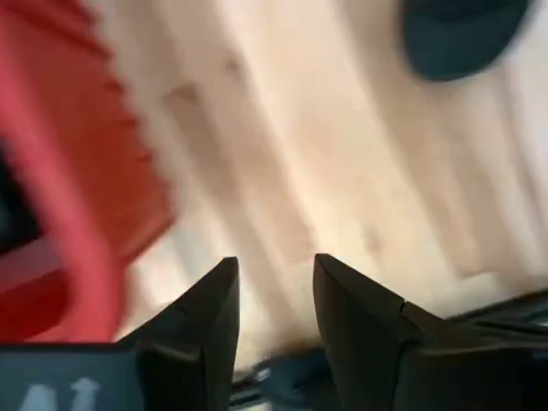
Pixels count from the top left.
depth reading for the surface at (490, 147) (centimeters) = 32.4
camera-to-surface at (204, 338) distance (centimeters) = 5.9
estimated depth of the surface at (37, 249) (centimeters) = 33.6
distance from camera to the surface at (489, 104) (centimeters) = 31.8
distance from camera to the surface at (218, 289) (centimeters) = 7.9
the surface at (461, 106) depth value (centimeters) = 31.9
